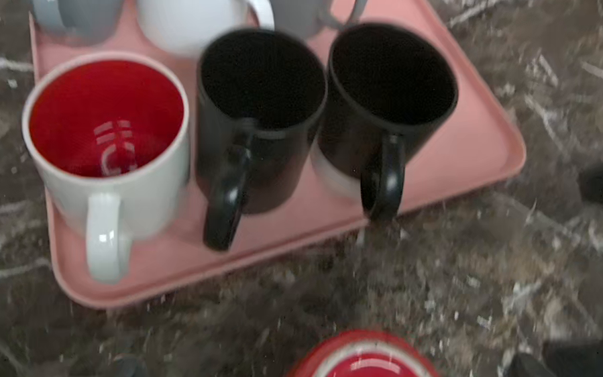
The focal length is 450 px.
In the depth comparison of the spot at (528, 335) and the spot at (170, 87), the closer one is the spot at (170, 87).
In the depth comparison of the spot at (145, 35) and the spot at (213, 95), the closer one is the spot at (213, 95).
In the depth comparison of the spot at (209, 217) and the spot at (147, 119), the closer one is the spot at (209, 217).
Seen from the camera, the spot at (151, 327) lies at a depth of 29cm.
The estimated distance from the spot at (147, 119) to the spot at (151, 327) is 12cm.
